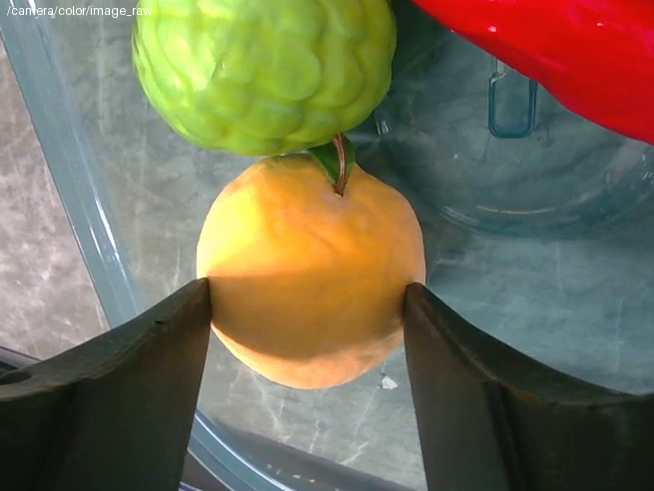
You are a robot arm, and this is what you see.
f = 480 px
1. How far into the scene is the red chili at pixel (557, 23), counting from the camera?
4.1 inches
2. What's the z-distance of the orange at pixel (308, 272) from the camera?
5.2 inches
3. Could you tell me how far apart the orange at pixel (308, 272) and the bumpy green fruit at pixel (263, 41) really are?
2.4 inches
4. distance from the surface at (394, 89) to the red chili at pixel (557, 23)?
2.7 inches
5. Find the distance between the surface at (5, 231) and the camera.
13.2 inches
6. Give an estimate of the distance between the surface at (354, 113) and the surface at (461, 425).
3.3 inches
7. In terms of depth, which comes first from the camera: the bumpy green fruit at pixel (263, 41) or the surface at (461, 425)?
the surface at (461, 425)
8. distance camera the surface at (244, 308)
5.4 inches
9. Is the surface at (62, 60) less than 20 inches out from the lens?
yes
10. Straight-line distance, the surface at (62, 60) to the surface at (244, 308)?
7.2 inches
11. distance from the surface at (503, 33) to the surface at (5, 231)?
13.9 inches
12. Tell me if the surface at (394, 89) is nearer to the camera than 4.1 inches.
no
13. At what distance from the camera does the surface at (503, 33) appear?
4.4 inches
